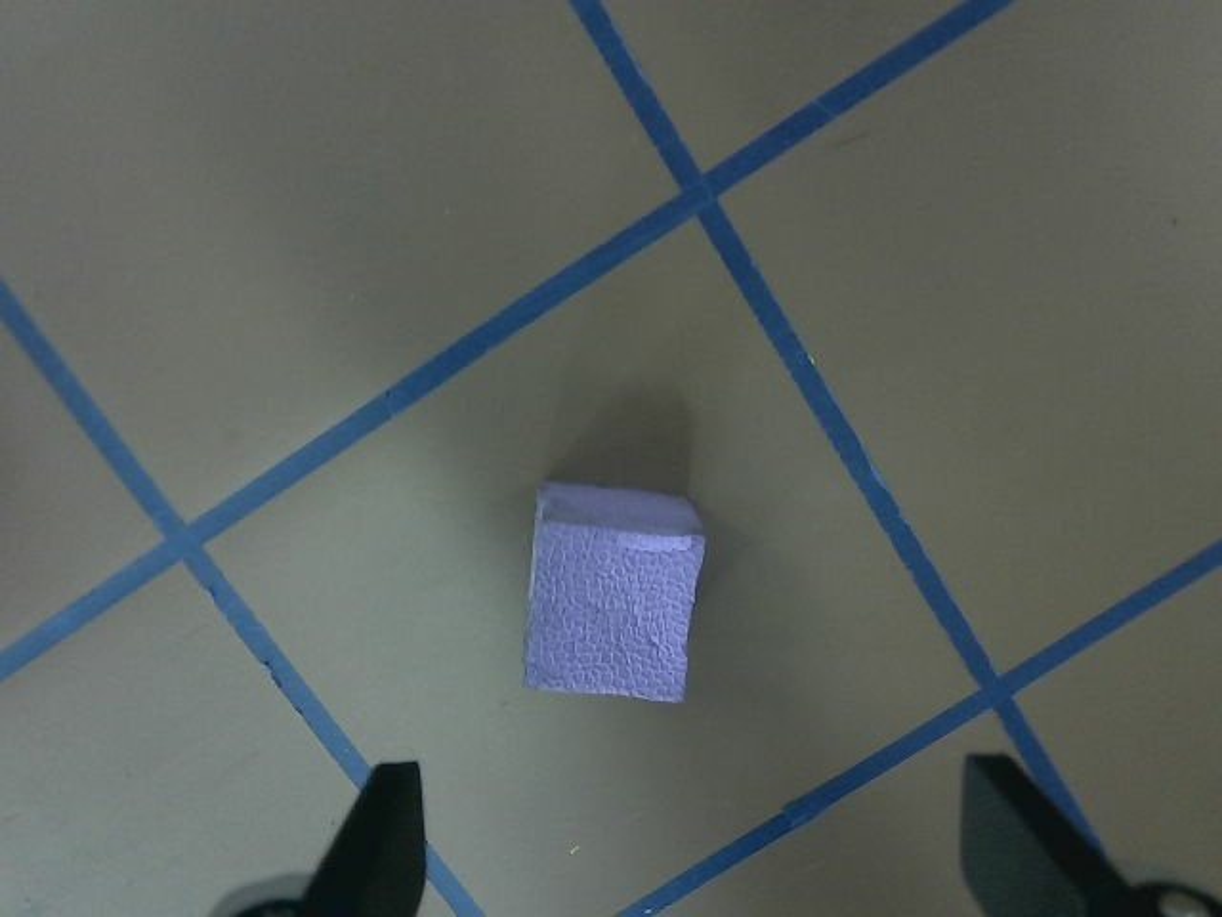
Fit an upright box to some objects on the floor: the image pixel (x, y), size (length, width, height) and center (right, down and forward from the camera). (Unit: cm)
1. purple cube: [613, 577], [6.1, 5.5, 6.6], [0.0, 4.4, 32.2] cm

